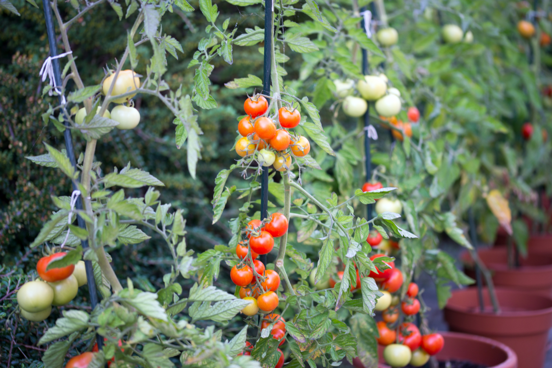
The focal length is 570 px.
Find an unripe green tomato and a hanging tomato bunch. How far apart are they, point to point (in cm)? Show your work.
Unripe green tomato: pixel (121, 85), depth: about 85.6 cm
Hanging tomato bunch: pixel (270, 134), depth: about 86.4 cm
Difference in the image plane: about 23.5 cm
Depth difference = 86.4 - 85.6 = 0.8 cm
Total distance = sqrt(difference in the image plane^2 + depth difference^2) = sqrt(23.5^2 + 0.8^2) = 23.5 cm
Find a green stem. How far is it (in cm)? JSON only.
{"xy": [285, 236], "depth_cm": 97.0}
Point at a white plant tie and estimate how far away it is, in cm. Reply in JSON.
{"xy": [70, 213], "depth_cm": 80.0}
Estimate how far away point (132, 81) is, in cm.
86.9
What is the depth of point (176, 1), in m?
0.86
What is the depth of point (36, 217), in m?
1.11
